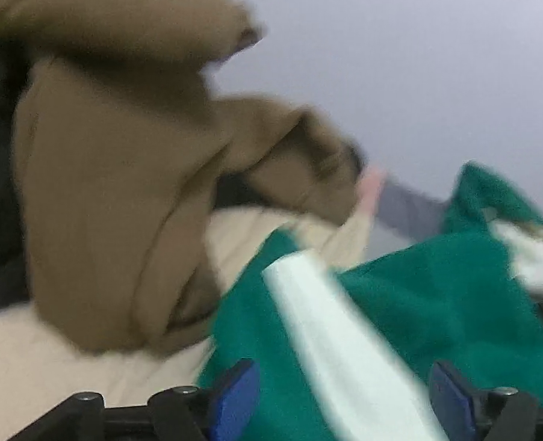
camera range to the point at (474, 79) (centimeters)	139.7
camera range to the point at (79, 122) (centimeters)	33.7
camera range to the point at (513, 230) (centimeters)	54.7
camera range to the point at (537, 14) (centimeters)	122.7
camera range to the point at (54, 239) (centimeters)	29.5
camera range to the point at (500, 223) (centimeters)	56.2
